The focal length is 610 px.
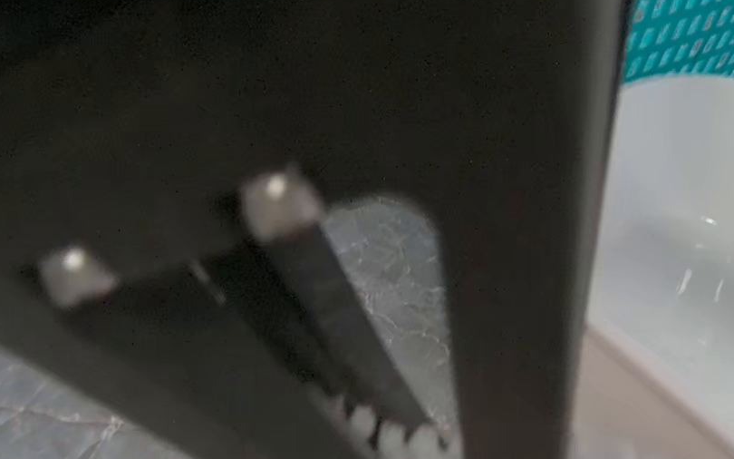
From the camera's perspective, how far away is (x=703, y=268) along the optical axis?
0.819 feet

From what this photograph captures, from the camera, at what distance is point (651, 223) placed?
0.27 meters

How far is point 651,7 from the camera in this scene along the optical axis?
247 millimetres

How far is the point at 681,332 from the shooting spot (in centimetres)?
22.3

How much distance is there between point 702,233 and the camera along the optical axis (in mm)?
265

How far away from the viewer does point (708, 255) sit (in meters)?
0.26

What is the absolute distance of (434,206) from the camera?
0.04 meters

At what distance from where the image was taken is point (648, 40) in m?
0.26

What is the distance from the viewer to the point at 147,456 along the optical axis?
20.5 cm
